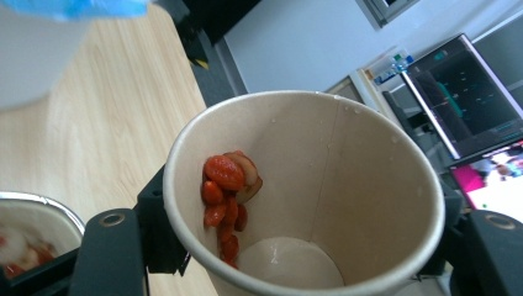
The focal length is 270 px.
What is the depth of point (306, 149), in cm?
11.9
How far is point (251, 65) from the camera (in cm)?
175.6
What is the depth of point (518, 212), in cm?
129.6
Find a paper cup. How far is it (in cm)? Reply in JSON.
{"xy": [341, 236], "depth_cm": 12.2}
